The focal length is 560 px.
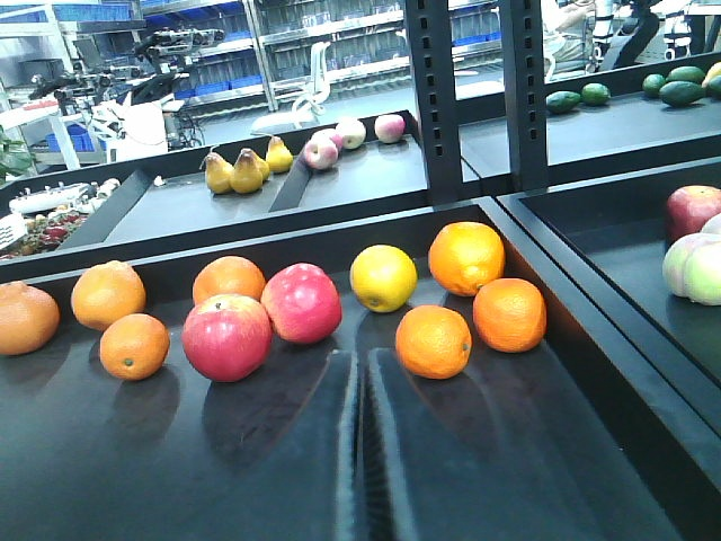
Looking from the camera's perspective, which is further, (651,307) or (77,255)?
(77,255)

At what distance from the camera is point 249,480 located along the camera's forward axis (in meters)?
0.072

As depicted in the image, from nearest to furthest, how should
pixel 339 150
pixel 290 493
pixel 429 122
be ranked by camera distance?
1. pixel 290 493
2. pixel 429 122
3. pixel 339 150

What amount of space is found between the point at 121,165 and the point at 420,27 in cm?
110.2

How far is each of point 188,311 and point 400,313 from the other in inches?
12.56

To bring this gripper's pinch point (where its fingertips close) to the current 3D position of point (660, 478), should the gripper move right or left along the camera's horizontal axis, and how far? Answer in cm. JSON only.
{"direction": "right", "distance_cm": 20.9}

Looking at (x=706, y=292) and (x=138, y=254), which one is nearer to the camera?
(x=706, y=292)

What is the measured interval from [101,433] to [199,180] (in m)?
1.028

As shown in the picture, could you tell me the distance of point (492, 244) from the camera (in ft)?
2.228

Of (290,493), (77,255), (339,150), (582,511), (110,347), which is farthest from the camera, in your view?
(339,150)

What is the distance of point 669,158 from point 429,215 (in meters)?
0.423

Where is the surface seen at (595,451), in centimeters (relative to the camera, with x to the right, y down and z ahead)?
(19.0, 15.9, 44.9)

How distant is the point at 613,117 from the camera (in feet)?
4.574

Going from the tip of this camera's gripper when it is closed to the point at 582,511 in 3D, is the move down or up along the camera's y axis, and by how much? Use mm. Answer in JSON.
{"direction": "down", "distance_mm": 155}

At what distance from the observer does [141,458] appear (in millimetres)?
534

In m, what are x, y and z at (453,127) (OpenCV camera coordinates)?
(0.140, -0.186, 0.824)

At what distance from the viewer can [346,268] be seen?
84.1 cm

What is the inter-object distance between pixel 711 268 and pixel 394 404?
0.601 m

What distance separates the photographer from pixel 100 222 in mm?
1229

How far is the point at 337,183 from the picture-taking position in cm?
127.0

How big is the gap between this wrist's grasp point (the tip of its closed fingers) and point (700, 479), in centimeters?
31.8

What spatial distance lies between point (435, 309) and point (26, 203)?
1.259 meters

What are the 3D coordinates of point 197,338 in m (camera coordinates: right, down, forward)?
(-0.171, 0.091, 0.591)

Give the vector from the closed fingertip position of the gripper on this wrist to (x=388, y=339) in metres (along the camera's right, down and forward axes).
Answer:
(0.034, 0.071, 0.528)

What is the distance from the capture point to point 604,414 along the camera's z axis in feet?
1.537

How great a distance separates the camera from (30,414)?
2.082ft

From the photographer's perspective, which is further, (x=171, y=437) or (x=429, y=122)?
(x=429, y=122)
